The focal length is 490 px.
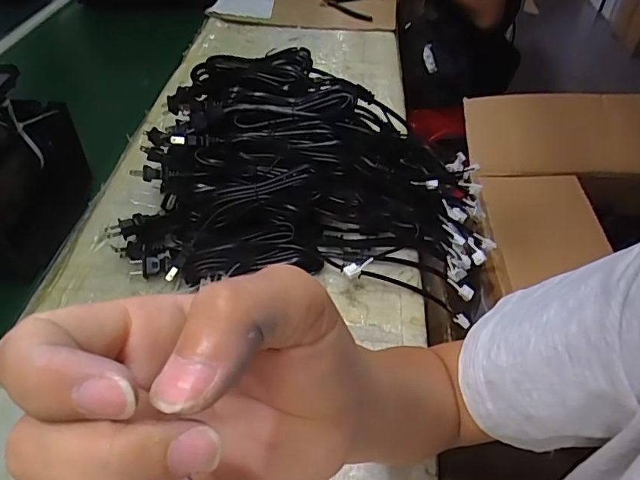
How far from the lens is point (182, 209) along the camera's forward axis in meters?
0.567

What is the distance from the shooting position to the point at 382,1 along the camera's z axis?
1.160 m

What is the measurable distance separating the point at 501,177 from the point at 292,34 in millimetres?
541

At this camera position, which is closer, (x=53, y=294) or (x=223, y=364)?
(x=223, y=364)

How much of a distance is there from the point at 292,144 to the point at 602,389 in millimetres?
395

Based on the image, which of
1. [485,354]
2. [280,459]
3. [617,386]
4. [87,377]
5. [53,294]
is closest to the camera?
[87,377]

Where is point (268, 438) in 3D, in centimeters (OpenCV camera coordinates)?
(-1.8, 6.7, 16.3)

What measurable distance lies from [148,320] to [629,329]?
0.254 meters

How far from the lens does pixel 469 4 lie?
3.806 feet

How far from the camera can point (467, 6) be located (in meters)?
1.158

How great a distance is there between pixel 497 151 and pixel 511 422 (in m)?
0.693

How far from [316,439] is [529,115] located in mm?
852

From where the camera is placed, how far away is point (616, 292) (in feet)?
0.911

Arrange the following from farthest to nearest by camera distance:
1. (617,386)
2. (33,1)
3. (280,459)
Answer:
(33,1) → (617,386) → (280,459)

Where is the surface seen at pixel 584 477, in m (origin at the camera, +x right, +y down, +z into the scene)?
(0.171, 0.156, 0.327)

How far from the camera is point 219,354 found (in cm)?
11.7

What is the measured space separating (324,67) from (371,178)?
464mm

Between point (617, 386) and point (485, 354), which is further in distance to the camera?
point (485, 354)

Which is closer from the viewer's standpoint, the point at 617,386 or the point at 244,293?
the point at 244,293

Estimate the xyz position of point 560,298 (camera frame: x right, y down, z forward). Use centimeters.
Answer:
(15.4, 3.8, 32.5)

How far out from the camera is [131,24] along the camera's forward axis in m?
1.305

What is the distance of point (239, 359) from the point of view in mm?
120

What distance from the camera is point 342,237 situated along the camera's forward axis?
1.915ft
